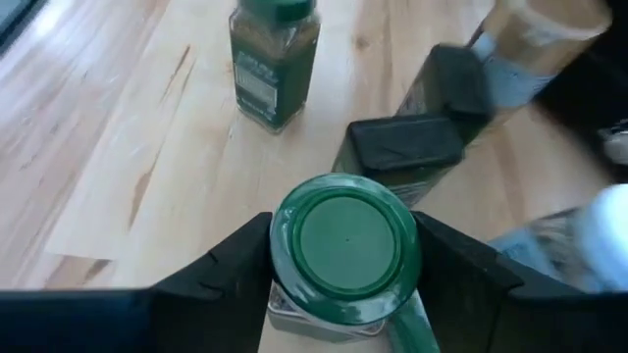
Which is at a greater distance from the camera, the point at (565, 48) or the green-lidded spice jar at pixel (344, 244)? the point at (565, 48)
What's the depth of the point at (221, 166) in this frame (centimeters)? 22.8 cm
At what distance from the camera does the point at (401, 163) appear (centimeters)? 15.1 cm
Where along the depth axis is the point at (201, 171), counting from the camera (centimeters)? 22.4 cm
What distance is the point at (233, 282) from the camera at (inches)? 2.5 in
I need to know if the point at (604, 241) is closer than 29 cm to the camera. yes
